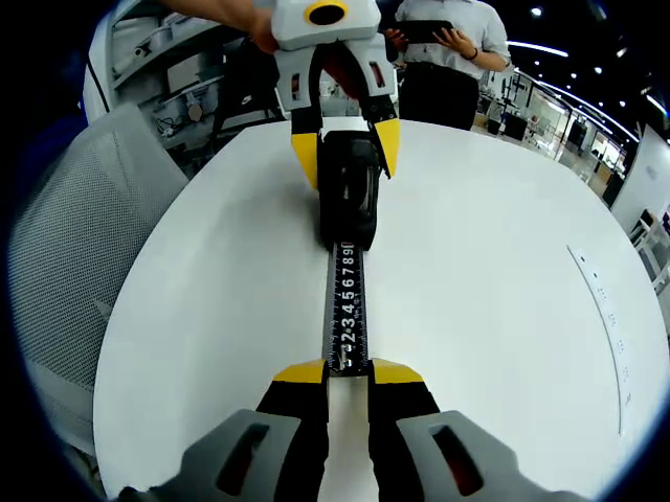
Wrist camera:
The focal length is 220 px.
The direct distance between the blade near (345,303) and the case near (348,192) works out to 77 mm.
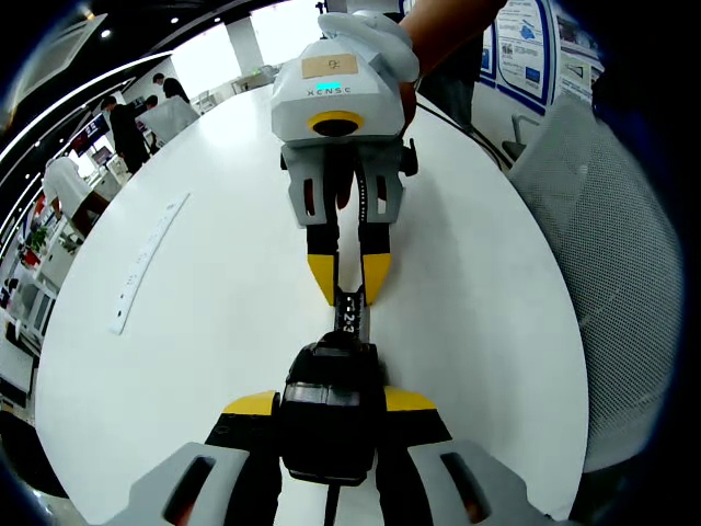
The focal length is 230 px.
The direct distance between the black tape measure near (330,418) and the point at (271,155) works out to 438 mm.
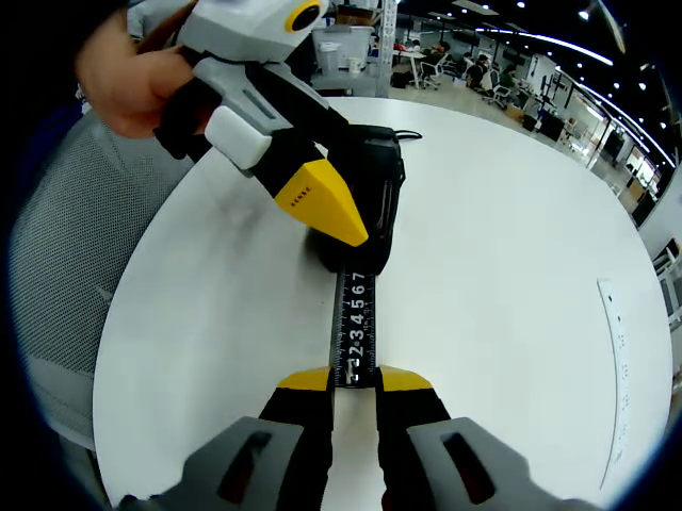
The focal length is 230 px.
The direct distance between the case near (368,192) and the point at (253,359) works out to 125 mm.
